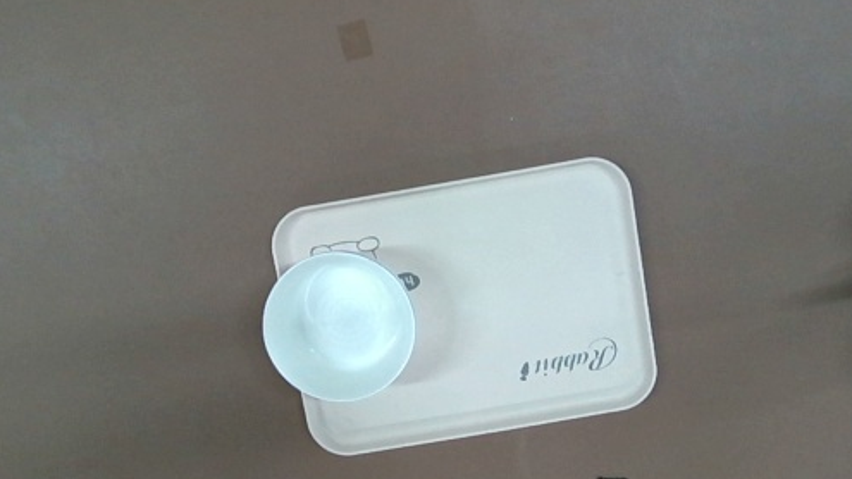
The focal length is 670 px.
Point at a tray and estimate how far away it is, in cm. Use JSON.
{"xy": [518, 267], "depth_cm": 57.1}
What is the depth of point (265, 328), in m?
0.525
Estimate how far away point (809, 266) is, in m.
0.572
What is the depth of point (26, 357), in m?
0.584
